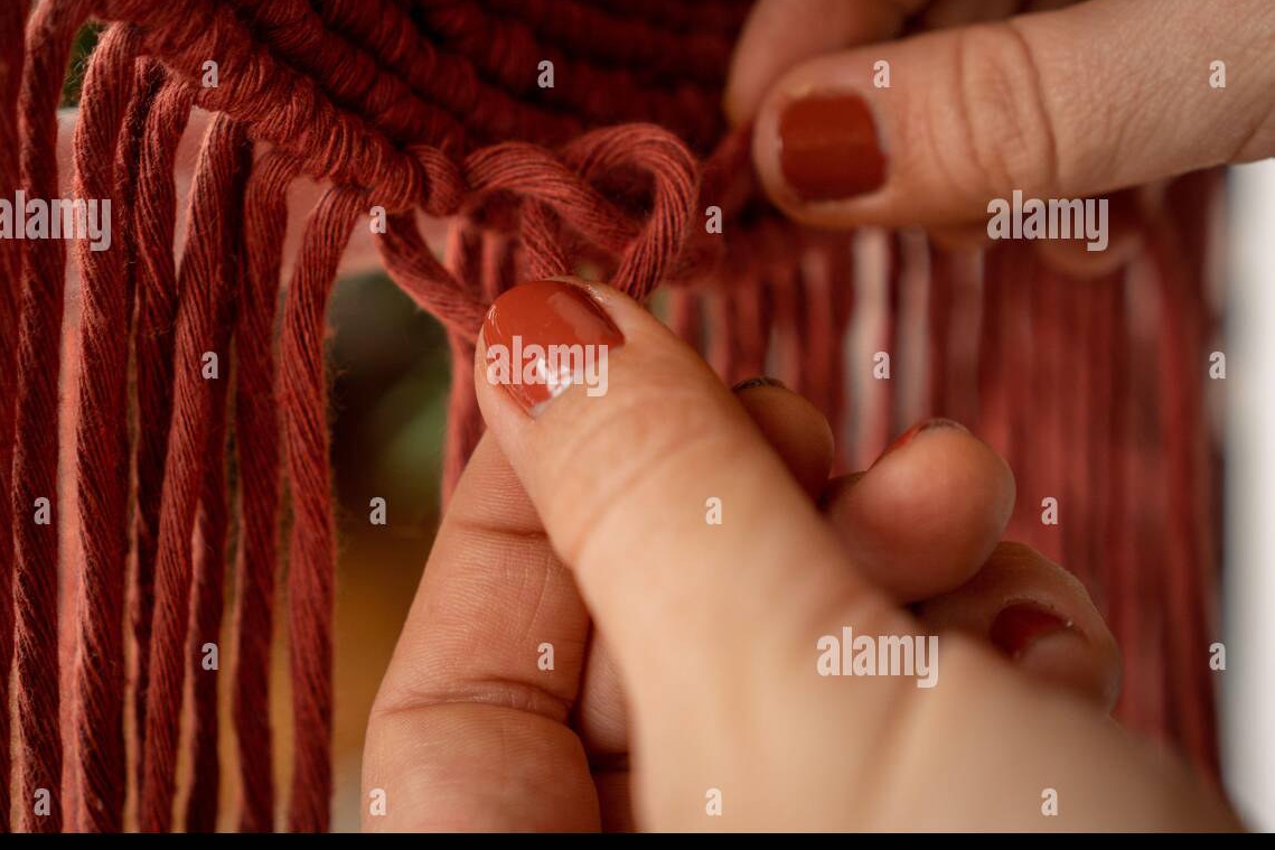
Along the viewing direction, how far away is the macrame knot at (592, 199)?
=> About 0.149 m.
